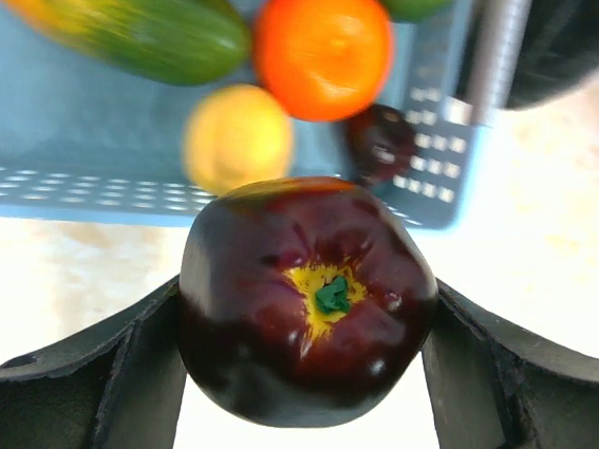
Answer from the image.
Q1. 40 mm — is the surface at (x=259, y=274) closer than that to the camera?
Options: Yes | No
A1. No

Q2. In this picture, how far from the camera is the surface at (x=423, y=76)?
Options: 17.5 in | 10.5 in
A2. 10.5 in

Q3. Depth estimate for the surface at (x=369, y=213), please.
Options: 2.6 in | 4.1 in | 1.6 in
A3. 4.1 in

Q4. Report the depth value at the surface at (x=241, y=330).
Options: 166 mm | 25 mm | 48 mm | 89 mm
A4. 89 mm

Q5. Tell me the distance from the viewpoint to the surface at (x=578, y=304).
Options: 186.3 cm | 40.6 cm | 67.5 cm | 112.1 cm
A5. 40.6 cm

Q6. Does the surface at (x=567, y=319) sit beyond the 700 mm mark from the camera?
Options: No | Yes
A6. No

